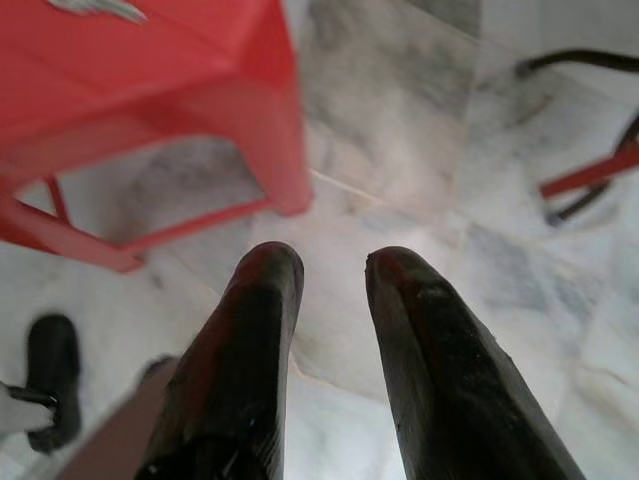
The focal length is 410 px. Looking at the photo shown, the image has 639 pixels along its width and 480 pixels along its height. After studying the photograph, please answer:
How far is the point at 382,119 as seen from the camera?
0.697m

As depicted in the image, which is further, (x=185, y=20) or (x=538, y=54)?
(x=538, y=54)

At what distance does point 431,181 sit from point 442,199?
36mm

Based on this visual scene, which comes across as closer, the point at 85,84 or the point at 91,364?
the point at 85,84

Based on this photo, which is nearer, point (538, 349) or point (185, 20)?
point (185, 20)

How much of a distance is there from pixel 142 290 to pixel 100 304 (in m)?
0.067

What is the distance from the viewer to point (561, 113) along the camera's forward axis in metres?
0.749

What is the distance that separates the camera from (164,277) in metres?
0.648

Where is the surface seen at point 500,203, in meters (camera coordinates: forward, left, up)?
(0.706, -0.322, 0.052)

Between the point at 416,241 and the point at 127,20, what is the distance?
55.6cm

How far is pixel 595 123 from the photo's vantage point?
0.758 m

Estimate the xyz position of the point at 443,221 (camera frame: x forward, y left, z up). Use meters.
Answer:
(0.694, -0.218, 0.020)

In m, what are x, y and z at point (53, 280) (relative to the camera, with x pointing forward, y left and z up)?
(0.633, 0.414, -0.074)

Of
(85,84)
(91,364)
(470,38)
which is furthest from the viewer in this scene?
(470,38)

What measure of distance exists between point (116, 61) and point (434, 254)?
577mm

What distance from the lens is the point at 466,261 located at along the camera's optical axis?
0.693 m

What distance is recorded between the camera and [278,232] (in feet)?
2.190

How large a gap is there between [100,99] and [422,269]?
0.212m

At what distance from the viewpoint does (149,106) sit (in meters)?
0.225

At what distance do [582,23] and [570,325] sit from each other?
0.592m

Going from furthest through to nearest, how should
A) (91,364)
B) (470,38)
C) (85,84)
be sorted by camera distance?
(470,38) → (91,364) → (85,84)

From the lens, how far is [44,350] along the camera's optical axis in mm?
599

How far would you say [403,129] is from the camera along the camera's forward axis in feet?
2.294
